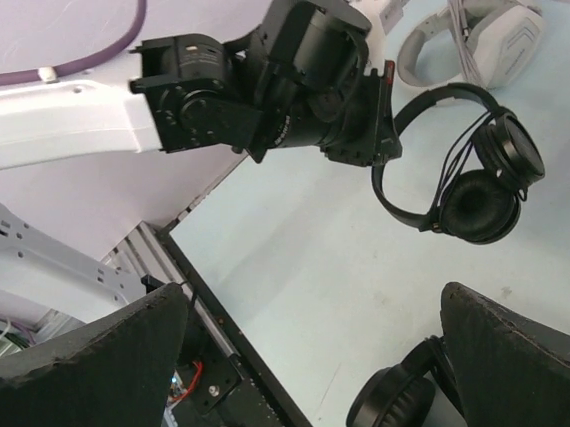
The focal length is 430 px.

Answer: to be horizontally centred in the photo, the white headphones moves left.
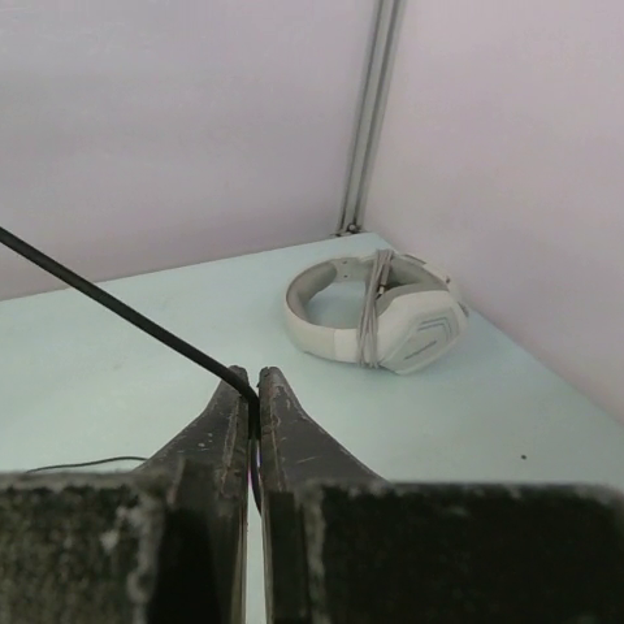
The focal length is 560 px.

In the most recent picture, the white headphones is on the right.
